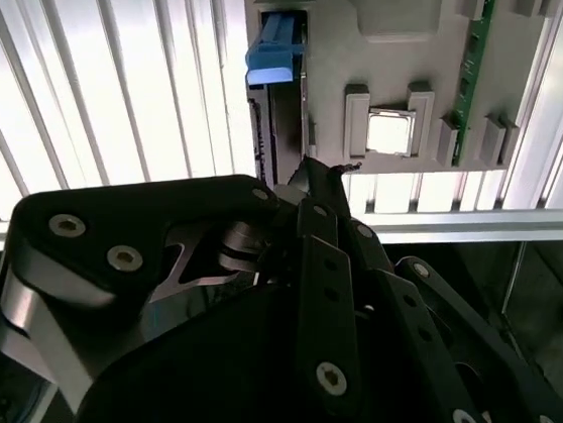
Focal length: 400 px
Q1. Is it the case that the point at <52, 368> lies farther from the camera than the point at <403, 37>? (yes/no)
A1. No

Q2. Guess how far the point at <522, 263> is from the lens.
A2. 1281 mm

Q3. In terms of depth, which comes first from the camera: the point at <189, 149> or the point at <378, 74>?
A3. The point at <378, 74>

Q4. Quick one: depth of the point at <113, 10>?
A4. 280 mm

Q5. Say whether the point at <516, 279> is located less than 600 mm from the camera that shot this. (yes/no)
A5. No

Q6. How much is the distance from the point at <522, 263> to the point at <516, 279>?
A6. 67 mm

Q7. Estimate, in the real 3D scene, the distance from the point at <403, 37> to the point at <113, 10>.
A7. 222 mm

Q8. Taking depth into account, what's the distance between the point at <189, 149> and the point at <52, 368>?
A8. 282 mm

